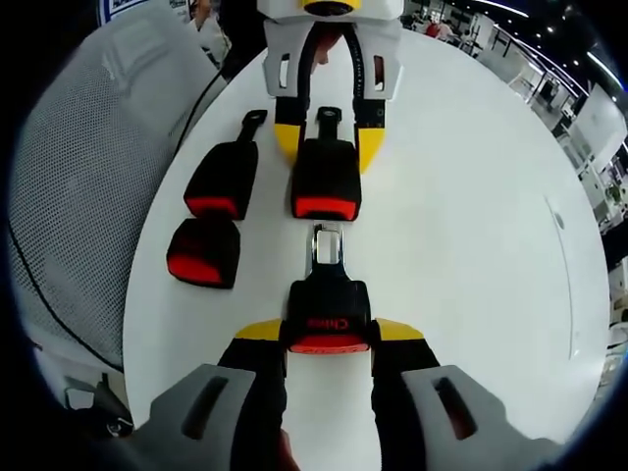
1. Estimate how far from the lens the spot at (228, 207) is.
~0.139 meters
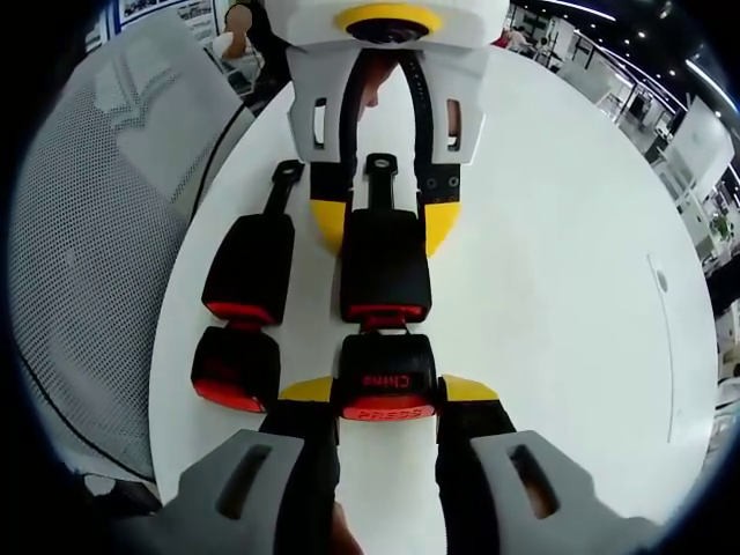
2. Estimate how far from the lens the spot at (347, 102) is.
~0.096 meters
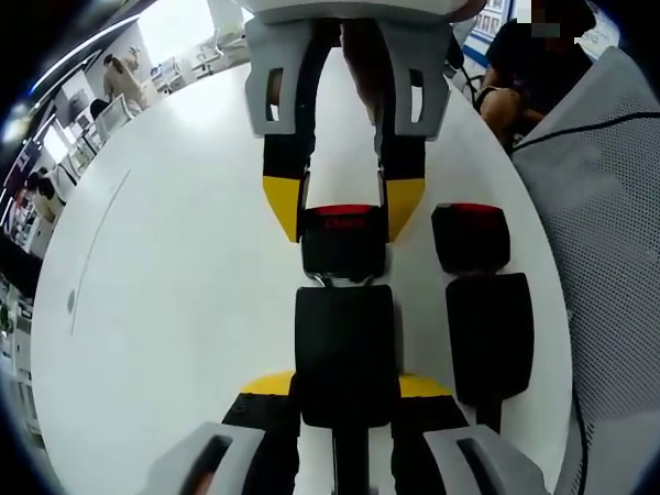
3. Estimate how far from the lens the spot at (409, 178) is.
~0.114 meters
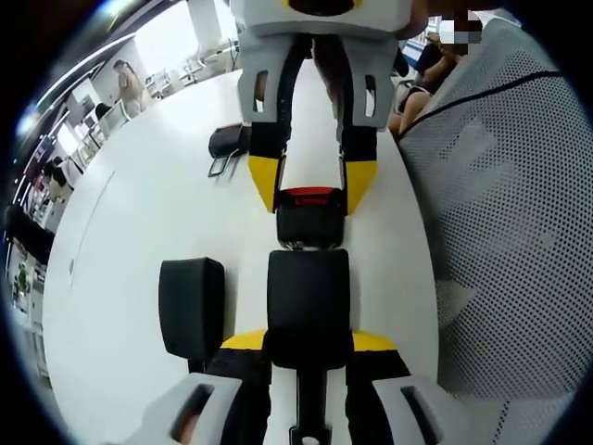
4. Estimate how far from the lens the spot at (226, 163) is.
~0.194 meters
